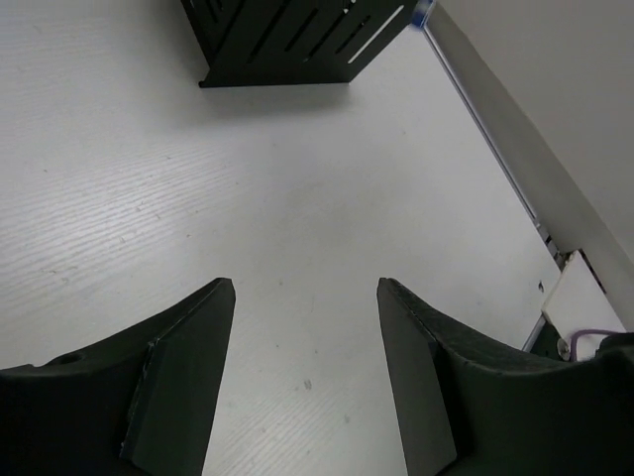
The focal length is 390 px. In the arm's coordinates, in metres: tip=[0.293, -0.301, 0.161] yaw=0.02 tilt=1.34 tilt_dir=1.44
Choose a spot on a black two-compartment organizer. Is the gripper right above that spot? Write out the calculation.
Black two-compartment organizer: at (256, 42)
Going straight down, the gripper lands at: (193, 341)
Offset right in the picture ≈ 0.002 m
Offset up in the picture ≈ 0.223 m
Picture right, in the arm's axes = (cos(yaw), sin(yaw)) = (cos(0.02), sin(0.02)) = (1.000, 0.020)
Picture up, in the arm's axes = (-sin(yaw), cos(yaw)) = (-0.020, 1.000)
Move = offset right · picture right + offset up · picture up = 0.002 · (1.000, 0.020) + 0.223 · (-0.020, 1.000) = (-0.002, 0.223) m
Goal = tip + move = (0.293, -0.301) + (-0.002, 0.223) = (0.291, -0.078) m
Length of the move = √((-0.002)² + 0.223²) = 0.223 m
Lined up (within 0.02 m)? 0.223 ≥ 0.02, so no
